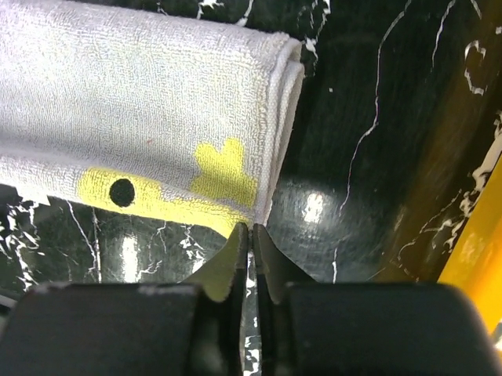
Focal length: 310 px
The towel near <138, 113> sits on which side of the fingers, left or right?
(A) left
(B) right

A

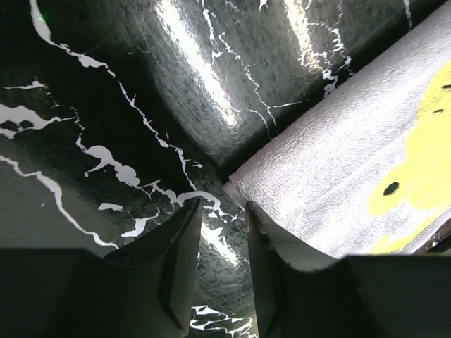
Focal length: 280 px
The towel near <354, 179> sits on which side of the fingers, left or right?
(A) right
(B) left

A

